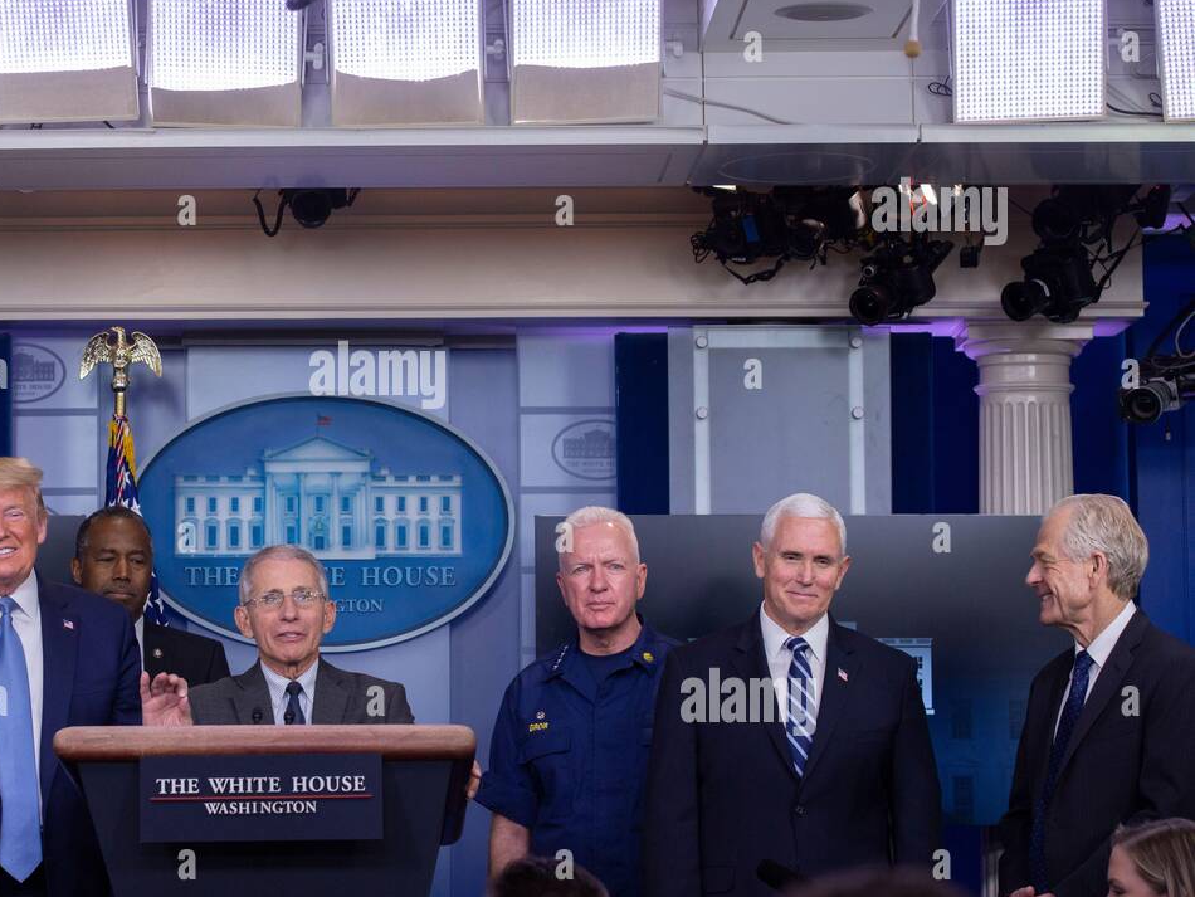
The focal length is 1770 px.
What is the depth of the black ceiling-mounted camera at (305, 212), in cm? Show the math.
Endpoints: (252, 203), (360, 191)
Actual size ≈ 32.4 cm
Apparent size = √((360 − 252)² + (203 − 191)²) = 109 px
Distance from the camera = focal length × actual size / apparent size = 1770 × 32.4 / 109 = 526.1 cm
